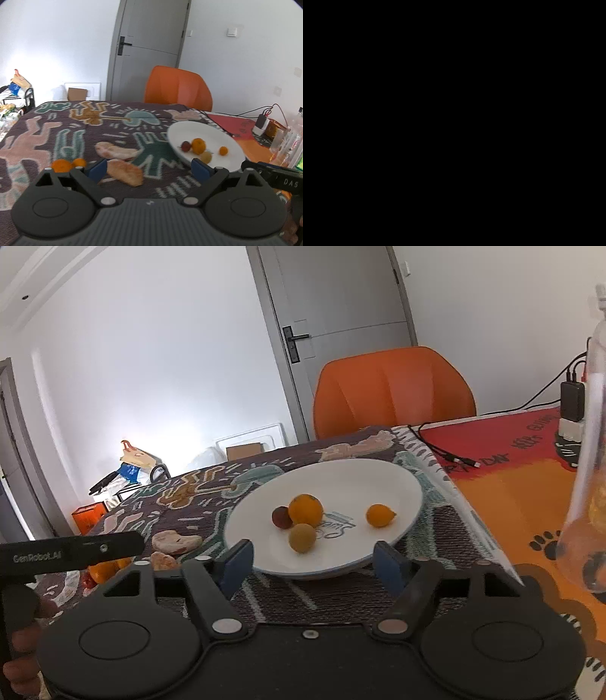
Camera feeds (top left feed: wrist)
| the grey door at (151, 47) ↔ the point at (67, 86) distance | 112.0 centimetres |
| the point at (210, 69) ↔ the point at (80, 113) distance | 122.4 centimetres |
| the point at (238, 128) ↔ the point at (228, 86) distance | 60.1 centimetres |
| the point at (175, 28) ↔ the point at (54, 185) distance | 193.2 centimetres |
| estimated depth of the grey door at (151, 47) | 151.5 centimetres |
| the point at (175, 28) range from camera | 145.6 centimetres |
| the point at (210, 69) depth | 118.6 centimetres |
